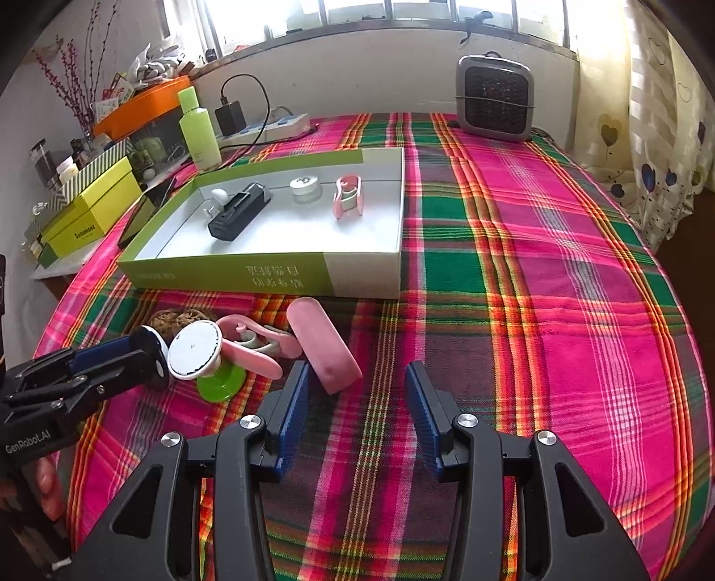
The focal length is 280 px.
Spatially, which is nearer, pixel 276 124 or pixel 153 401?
pixel 153 401

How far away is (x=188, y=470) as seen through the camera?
5.8 centimetres

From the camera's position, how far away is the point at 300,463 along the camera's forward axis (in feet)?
0.35

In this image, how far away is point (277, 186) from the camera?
0.27 metres

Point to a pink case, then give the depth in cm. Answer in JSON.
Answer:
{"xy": [324, 351], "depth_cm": 11.9}

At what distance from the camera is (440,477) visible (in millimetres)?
64

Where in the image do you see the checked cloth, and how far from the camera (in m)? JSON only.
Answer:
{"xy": [536, 313], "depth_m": 0.137}

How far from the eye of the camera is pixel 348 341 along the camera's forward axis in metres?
0.14

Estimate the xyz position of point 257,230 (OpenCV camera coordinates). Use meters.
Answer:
(-0.084, -0.060, 0.223)

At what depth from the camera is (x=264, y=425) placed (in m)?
0.07

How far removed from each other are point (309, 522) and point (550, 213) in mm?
284

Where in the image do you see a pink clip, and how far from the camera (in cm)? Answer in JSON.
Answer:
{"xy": [255, 347], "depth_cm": 13.4}

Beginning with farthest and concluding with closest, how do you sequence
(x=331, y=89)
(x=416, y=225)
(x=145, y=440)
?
(x=331, y=89) → (x=416, y=225) → (x=145, y=440)

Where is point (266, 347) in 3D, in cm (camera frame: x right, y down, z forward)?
(-4.5, 2.4, 13.3)

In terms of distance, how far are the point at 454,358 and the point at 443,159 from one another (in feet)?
0.79

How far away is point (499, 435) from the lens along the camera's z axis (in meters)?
0.07

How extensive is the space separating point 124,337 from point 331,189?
8.71 inches

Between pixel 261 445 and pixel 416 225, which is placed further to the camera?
pixel 416 225

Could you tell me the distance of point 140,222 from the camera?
0.28 meters

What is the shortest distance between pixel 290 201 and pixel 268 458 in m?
0.23
